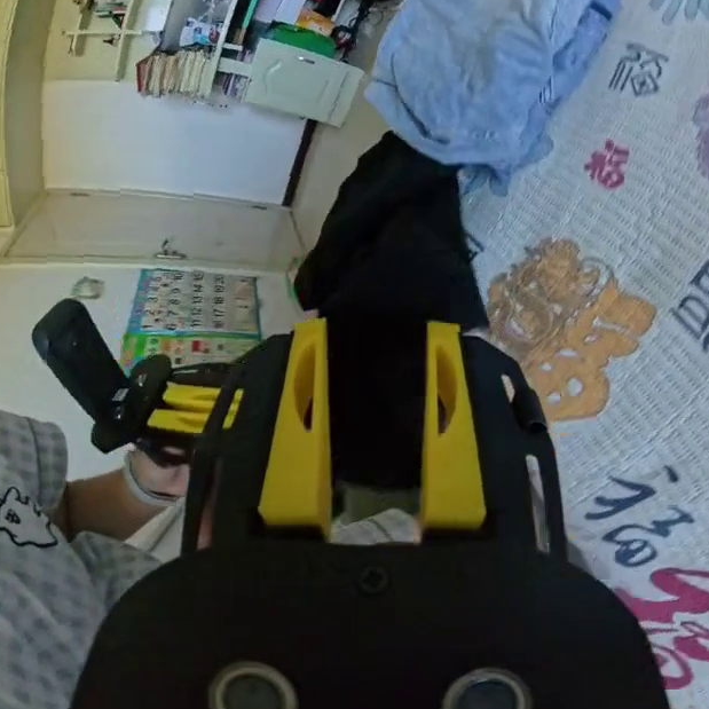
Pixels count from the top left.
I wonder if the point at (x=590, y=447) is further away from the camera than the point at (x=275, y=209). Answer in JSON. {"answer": false}
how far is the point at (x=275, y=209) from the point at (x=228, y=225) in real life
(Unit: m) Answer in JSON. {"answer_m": 0.49}
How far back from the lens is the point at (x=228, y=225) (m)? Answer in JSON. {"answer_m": 1.87}
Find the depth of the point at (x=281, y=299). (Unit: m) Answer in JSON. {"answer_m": 1.61}
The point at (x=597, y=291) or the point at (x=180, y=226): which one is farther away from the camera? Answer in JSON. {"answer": "point at (x=180, y=226)"}
